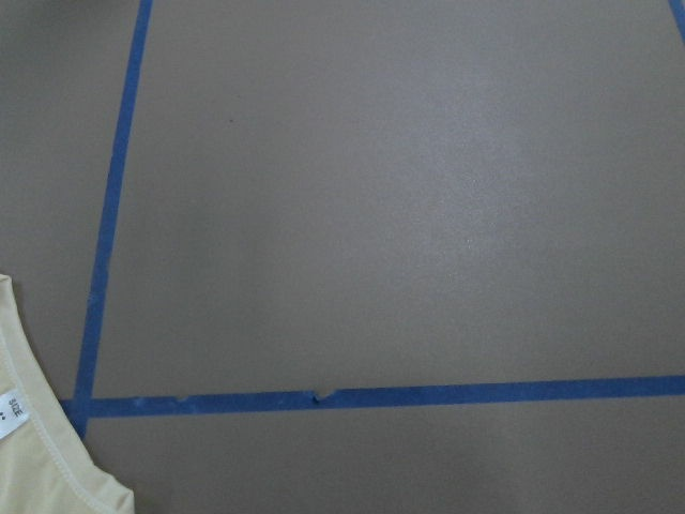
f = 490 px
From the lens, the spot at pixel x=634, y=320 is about 273 mm away.
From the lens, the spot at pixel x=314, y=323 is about 280 mm away.
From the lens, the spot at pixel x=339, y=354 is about 273 mm away.
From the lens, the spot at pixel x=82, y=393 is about 269 mm away.
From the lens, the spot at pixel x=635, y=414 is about 254 mm away.
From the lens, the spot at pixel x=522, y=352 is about 269 mm away.
